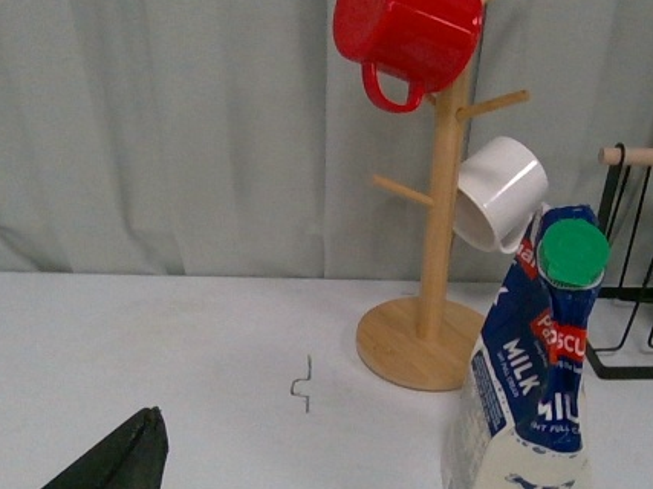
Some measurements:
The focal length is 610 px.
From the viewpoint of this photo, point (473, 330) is 53.2 cm away.
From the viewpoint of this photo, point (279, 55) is 50.5 cm away.
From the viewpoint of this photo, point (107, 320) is 57.2 cm away.
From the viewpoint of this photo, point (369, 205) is 57.1 cm away.
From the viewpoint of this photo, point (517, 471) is 30.4 cm away.
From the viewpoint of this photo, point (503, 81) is 50.1 cm away.
